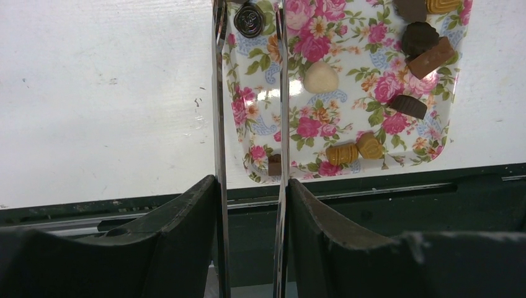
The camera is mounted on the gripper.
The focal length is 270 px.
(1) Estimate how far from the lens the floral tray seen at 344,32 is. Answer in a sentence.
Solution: The floral tray sits about 0.241 m away.
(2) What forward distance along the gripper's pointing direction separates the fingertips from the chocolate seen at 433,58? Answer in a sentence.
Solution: The chocolate seen at 433,58 is 0.135 m ahead.
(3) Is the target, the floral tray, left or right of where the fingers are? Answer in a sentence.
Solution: I'd say right.
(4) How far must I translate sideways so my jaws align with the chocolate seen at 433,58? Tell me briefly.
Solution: 0.158 m right.
